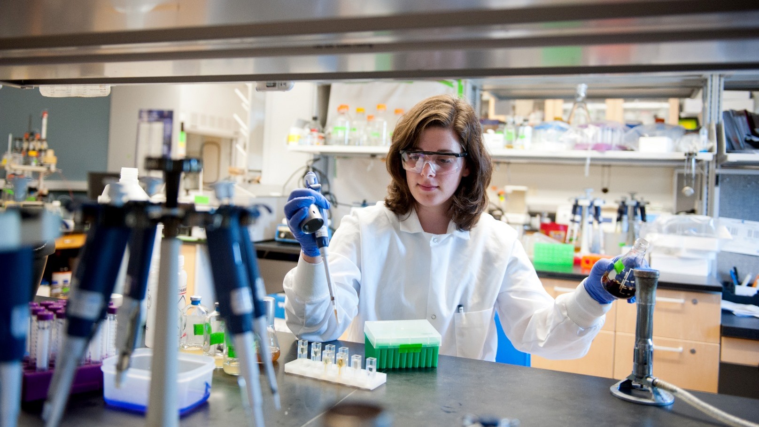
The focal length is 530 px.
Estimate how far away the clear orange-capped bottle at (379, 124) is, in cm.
354.9
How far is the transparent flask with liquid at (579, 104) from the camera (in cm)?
331.6
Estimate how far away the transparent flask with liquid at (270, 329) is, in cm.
119.5
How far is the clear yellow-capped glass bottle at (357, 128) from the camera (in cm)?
361.3
